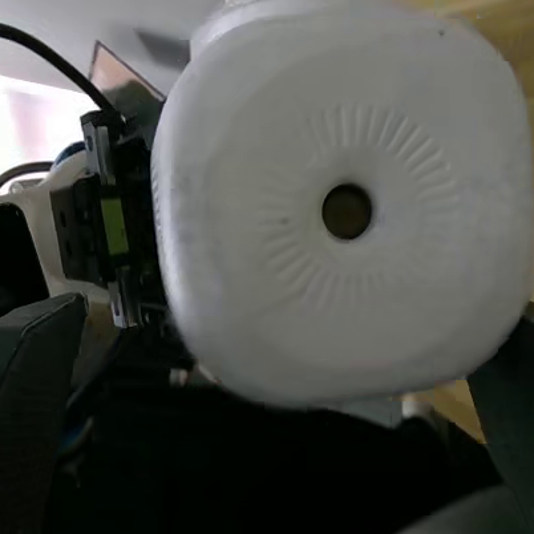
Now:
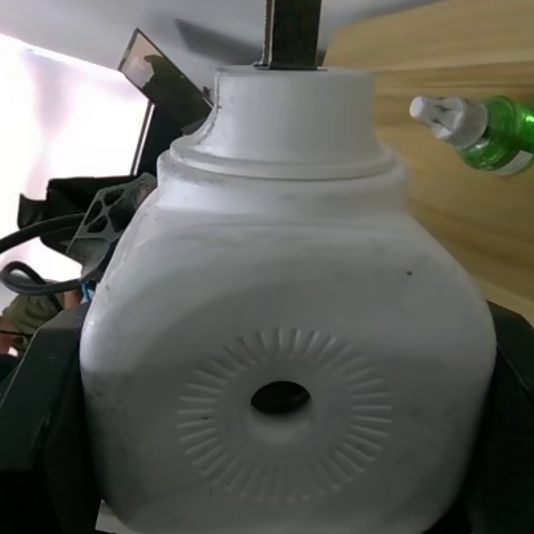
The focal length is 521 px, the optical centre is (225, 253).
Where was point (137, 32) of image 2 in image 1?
[98, 45]
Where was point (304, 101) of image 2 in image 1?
moved
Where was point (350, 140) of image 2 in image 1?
moved
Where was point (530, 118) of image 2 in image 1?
hidden
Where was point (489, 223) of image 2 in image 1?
hidden
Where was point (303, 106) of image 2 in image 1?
moved
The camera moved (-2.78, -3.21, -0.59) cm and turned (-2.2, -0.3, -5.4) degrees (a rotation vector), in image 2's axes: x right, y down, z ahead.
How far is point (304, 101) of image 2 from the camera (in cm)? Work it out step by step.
Same point in image 1: it moved, so can't triangulate
Estimated depth ≈ 6.4 cm
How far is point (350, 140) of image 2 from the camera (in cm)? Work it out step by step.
Same point in image 1: it moved, so can't triangulate
Estimated depth ≈ 6.7 cm
